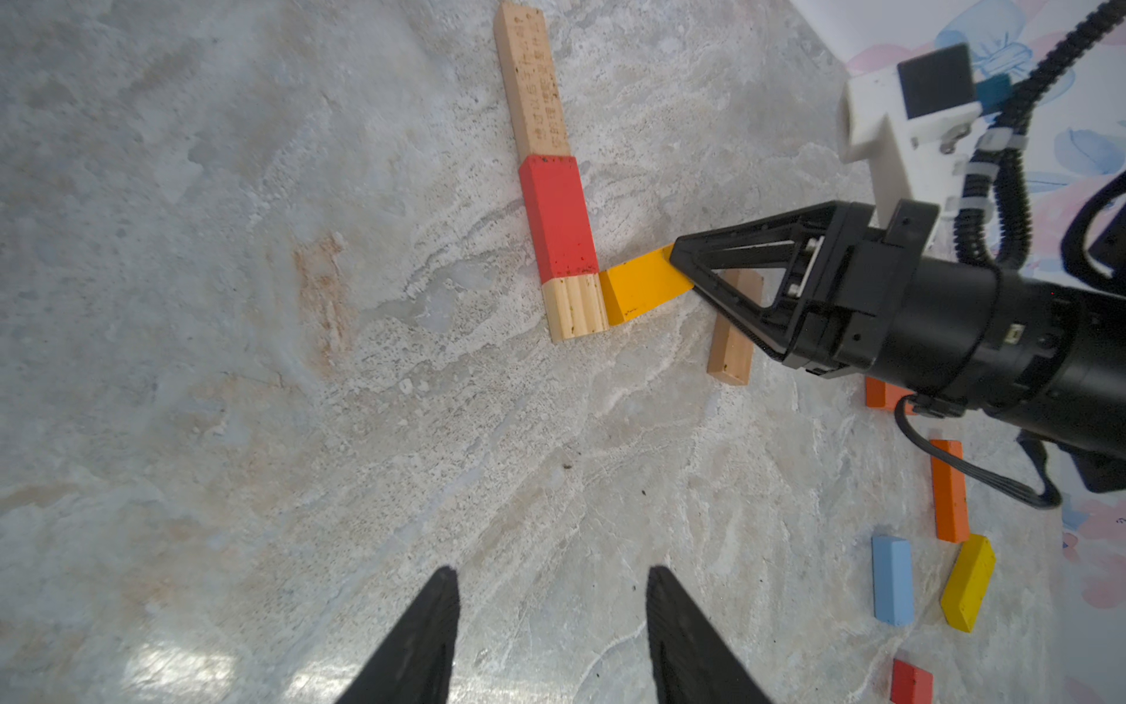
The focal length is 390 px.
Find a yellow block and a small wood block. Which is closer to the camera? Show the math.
Yellow block: pixel (969, 582), depth ≈ 37.6 cm
Small wood block: pixel (735, 347), depth ≈ 25.9 cm
Compare the depths: 25.9 < 37.6
Answer: small wood block
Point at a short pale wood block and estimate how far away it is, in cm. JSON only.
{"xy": [575, 304], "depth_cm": 20.5}
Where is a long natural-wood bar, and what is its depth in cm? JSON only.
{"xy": [534, 78], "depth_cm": 20.6}
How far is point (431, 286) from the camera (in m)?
0.186
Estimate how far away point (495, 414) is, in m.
0.195
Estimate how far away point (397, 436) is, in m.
0.173
